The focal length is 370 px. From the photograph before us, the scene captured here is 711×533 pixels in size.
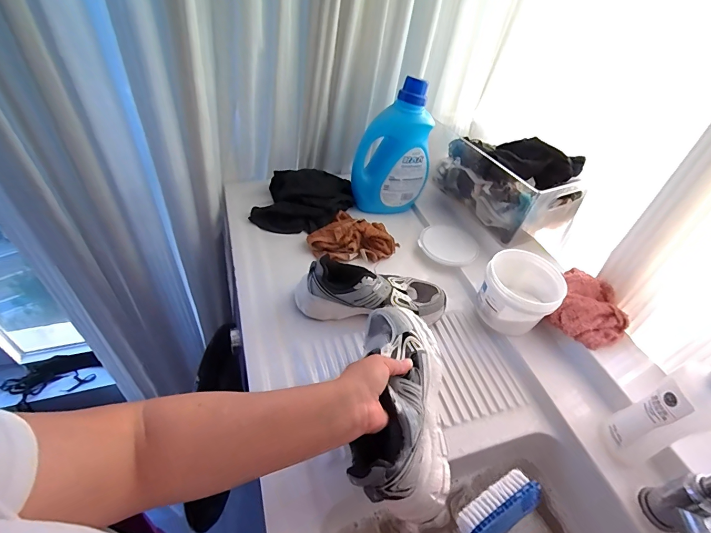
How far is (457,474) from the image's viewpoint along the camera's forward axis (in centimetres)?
54.5

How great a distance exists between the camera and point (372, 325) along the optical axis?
513 millimetres

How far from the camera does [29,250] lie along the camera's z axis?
2.617ft

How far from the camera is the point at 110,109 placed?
642 mm

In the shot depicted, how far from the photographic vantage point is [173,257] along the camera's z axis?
909 millimetres

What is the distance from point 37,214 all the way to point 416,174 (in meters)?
0.765

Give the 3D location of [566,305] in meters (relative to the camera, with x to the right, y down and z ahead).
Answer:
(0.347, 0.063, 0.602)

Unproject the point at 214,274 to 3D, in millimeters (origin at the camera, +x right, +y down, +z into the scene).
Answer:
(-351, 20, 911)

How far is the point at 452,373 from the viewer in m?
0.590

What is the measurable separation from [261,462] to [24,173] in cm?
68.2

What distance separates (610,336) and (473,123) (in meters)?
0.558

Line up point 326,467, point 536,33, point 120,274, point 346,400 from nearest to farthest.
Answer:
1. point 346,400
2. point 326,467
3. point 536,33
4. point 120,274

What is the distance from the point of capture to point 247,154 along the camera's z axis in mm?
812

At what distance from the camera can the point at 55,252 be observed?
31.68 inches

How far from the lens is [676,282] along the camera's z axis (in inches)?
21.15

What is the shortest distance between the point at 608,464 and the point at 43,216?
1059 mm

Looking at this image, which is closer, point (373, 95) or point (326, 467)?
point (326, 467)

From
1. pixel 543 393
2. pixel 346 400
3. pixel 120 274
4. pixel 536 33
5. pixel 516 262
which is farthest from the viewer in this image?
pixel 120 274

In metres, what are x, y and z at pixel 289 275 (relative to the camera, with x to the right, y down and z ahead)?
(-0.119, 0.016, 0.664)

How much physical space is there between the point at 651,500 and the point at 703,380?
17.3 centimetres

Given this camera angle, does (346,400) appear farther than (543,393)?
No

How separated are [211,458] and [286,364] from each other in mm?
254

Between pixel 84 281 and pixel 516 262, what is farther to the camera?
pixel 84 281
